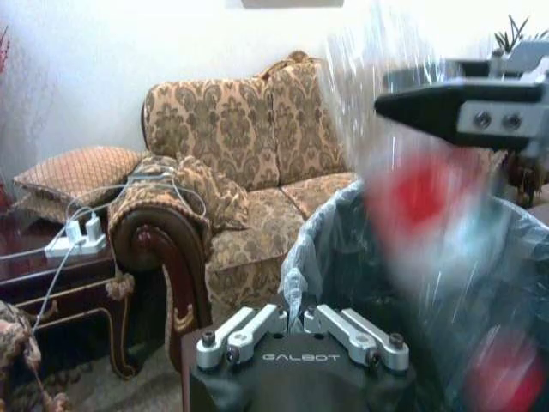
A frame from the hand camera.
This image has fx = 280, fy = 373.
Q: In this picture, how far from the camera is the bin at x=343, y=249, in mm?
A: approximately 262 mm
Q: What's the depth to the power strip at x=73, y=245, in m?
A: approximately 1.121 m
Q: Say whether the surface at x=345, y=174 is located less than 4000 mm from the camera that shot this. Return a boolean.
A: true
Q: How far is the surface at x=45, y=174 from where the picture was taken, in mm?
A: approximately 1325 mm
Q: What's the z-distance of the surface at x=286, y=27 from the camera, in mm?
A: approximately 1962 mm
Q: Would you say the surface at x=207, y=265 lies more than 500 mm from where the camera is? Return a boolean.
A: true
